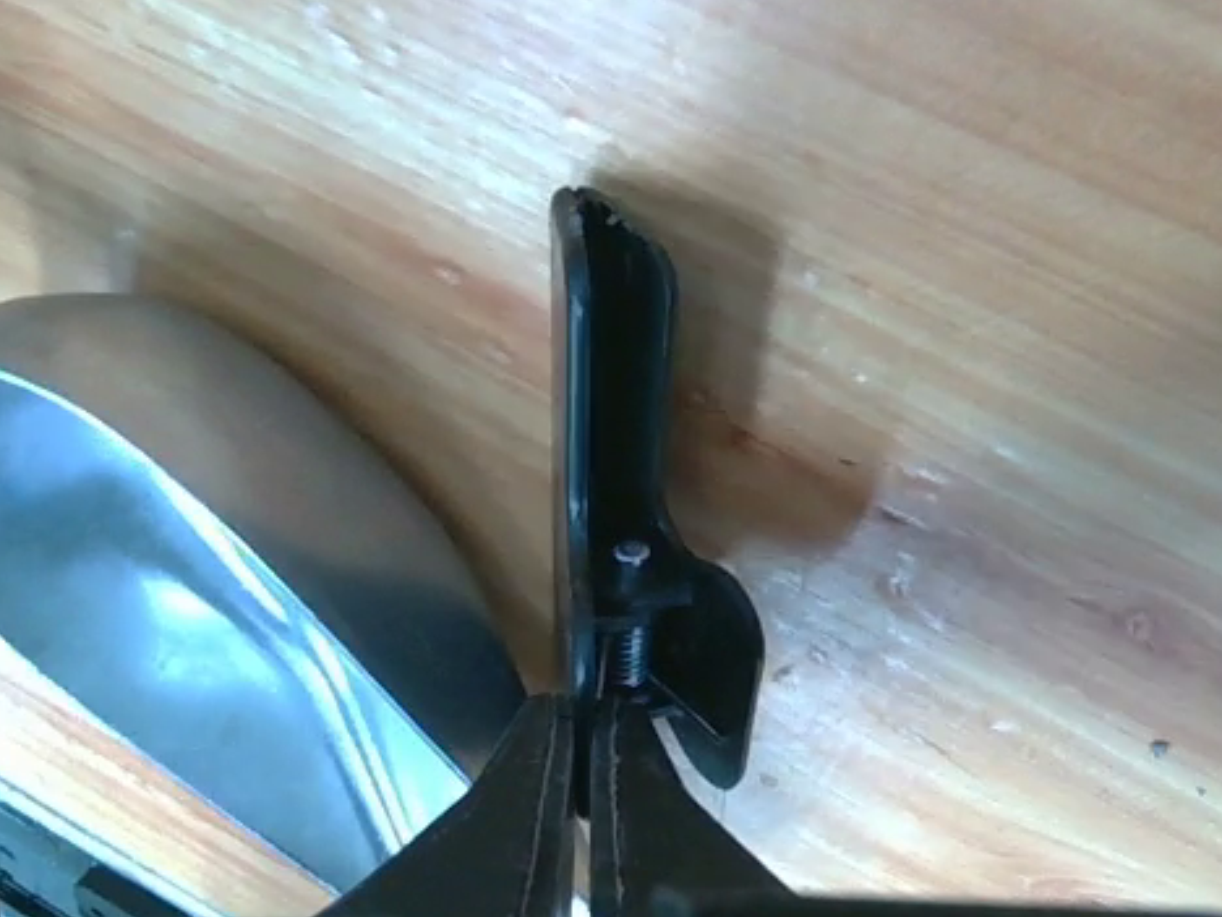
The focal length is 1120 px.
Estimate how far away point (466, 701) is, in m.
0.157
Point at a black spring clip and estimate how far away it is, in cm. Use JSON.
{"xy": [612, 416], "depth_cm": 13.0}
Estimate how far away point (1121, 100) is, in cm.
10.1
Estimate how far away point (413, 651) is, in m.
0.152
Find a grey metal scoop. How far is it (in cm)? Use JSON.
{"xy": [137, 573], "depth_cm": 19.7}
